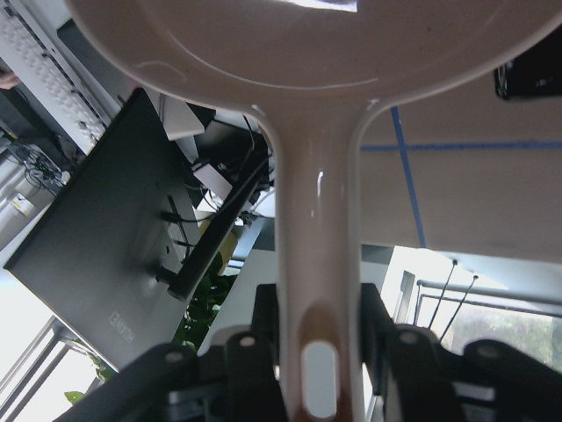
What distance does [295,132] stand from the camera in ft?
0.53

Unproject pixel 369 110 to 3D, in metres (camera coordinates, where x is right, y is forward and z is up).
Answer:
(0.032, 0.162, 0.039)

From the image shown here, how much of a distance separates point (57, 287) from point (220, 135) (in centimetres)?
41.4

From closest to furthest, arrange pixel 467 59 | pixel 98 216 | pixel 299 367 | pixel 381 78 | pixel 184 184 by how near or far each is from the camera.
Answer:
1. pixel 299 367
2. pixel 467 59
3. pixel 381 78
4. pixel 98 216
5. pixel 184 184

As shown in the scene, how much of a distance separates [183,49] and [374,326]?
162 millimetres

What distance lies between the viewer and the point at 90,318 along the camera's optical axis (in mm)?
660

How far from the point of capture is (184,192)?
0.93 meters

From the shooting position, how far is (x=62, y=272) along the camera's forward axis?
591 millimetres

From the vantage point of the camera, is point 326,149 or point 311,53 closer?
point 326,149

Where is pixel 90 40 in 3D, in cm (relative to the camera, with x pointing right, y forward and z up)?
(-8.0, 16.5, 6.8)

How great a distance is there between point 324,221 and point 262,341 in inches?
2.32

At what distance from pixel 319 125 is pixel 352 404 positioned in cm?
10.3

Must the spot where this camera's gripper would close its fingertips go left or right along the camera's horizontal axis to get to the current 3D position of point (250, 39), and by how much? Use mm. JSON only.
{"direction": "left", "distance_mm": 30}

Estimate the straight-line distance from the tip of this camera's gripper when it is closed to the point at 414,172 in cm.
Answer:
60.8

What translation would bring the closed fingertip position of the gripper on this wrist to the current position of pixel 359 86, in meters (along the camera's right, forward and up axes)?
(0.024, 0.043, 0.099)

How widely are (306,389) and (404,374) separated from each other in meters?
0.07

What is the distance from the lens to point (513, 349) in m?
0.10

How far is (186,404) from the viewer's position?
10.1cm

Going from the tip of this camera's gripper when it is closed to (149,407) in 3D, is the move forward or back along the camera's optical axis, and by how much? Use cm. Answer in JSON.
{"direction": "back", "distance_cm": 6.5}

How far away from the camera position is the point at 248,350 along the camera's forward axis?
0.337 feet

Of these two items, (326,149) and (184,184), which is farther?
(184,184)

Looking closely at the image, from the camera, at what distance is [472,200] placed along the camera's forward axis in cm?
73.1

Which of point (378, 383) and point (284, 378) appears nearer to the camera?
point (378, 383)

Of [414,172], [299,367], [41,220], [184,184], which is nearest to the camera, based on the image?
[299,367]

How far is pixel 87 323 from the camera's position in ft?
2.15

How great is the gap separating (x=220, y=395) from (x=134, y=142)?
66.4 cm

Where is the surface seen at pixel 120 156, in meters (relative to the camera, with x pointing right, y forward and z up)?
(-0.272, 0.666, 0.086)
